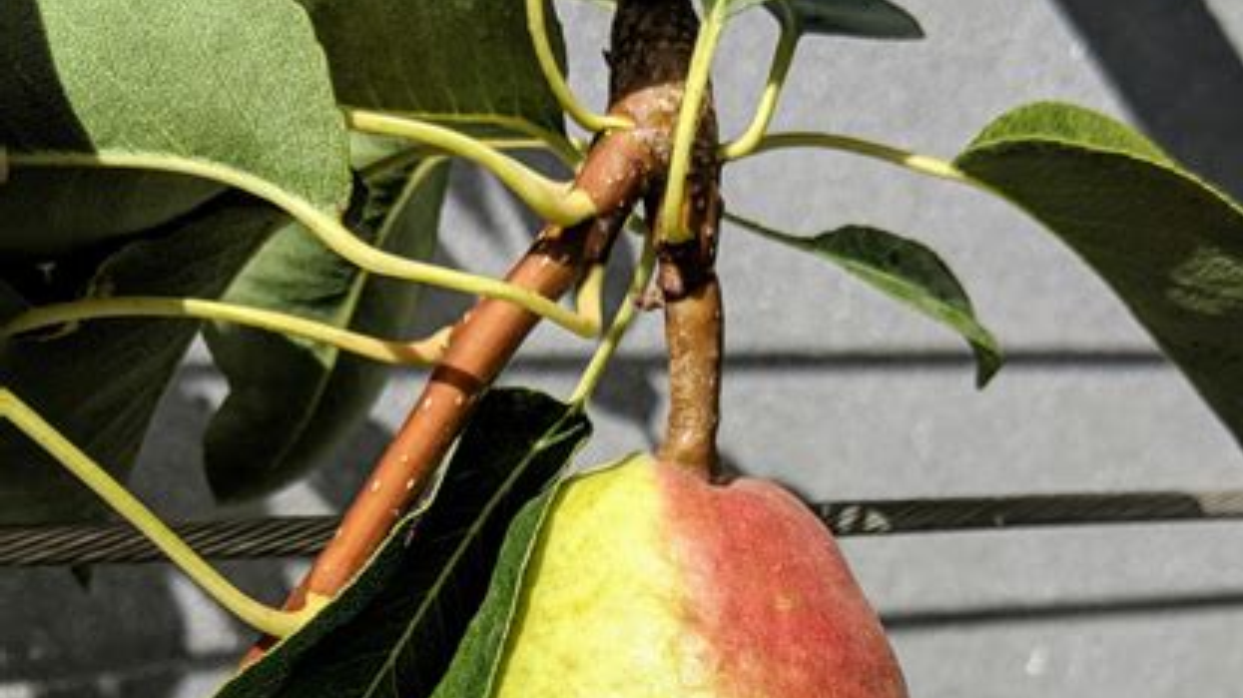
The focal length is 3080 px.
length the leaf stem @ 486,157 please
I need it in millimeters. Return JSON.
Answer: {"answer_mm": 31}
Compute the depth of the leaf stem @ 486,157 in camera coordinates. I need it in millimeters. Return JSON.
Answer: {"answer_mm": 345}
